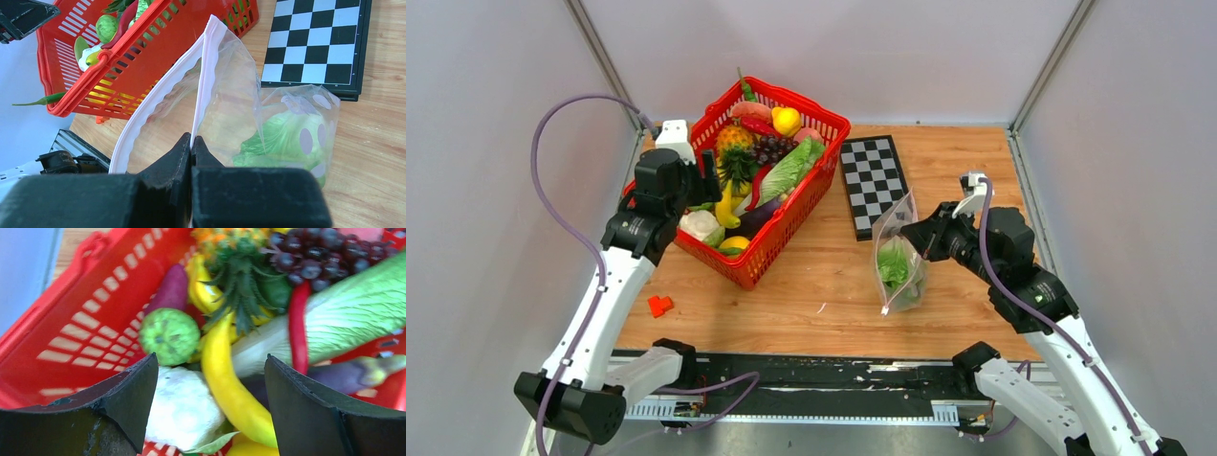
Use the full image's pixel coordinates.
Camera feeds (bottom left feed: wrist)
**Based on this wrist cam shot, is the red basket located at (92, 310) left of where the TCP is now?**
Yes.

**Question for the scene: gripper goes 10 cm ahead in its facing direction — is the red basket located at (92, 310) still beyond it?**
No.

